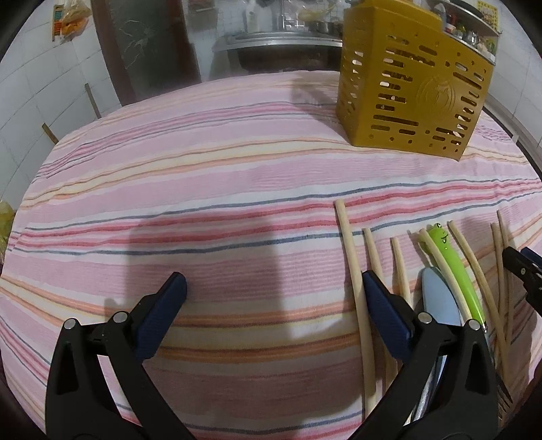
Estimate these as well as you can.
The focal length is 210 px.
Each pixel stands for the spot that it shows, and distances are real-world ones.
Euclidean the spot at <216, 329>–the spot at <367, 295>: 80 mm
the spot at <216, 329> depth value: 94 mm
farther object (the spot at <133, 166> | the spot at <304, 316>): the spot at <133, 166>
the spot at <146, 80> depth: 1062 mm
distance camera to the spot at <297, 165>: 156 mm
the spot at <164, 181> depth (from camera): 154 mm
